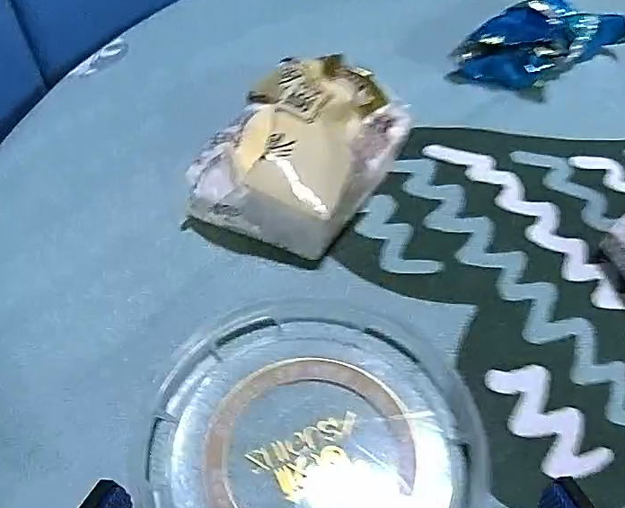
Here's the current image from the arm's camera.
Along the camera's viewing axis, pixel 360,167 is 172 mm out.
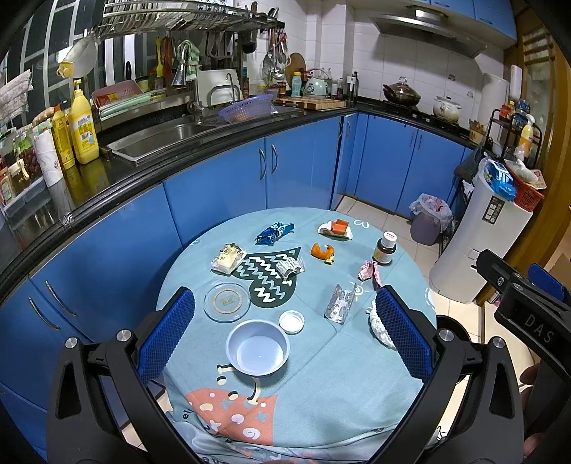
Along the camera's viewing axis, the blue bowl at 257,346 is 297 mm out.
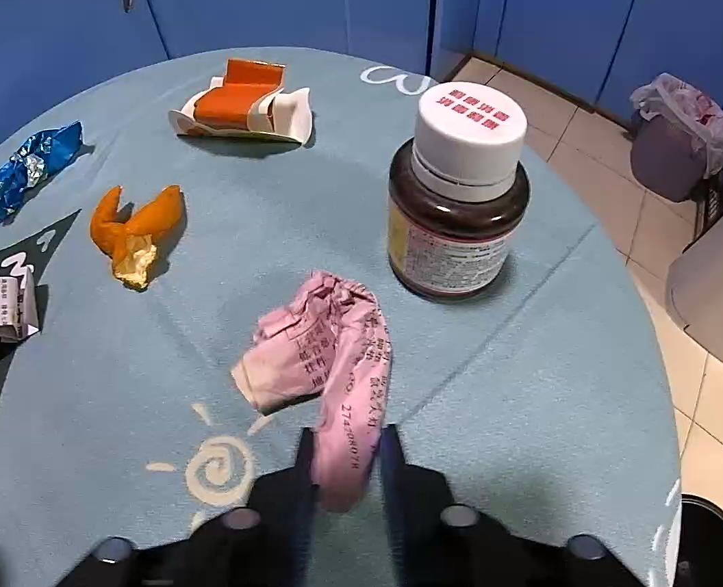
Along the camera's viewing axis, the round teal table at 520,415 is 128 mm out.
